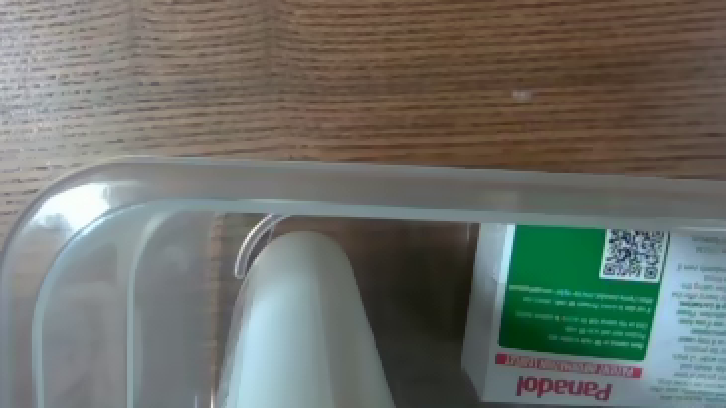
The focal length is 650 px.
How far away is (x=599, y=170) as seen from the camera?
182 mm

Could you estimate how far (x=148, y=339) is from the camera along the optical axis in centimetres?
18.4

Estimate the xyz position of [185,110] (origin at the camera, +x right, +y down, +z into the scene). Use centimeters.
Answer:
(-4.9, -2.6, 17.6)

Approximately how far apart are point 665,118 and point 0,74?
0.181m

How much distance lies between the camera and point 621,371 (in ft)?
0.506

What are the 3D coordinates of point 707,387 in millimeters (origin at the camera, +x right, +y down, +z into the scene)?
(81, 43, 156)

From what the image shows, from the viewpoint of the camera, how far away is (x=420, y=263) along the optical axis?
18.3 cm

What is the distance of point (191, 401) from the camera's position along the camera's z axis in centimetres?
18.6

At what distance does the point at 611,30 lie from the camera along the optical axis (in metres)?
0.177

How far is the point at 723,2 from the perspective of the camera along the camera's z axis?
177 mm

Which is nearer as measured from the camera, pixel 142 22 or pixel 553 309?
pixel 553 309

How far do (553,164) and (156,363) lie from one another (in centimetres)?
12.7

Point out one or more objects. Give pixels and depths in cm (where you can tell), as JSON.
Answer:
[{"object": "white bottle", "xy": [303, 387]}, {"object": "green-and-white Panadol box", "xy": [665, 313], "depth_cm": 15.1}]

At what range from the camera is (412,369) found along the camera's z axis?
0.187 metres

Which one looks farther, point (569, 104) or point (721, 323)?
point (569, 104)

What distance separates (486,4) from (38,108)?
125 millimetres

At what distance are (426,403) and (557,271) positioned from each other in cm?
6.4
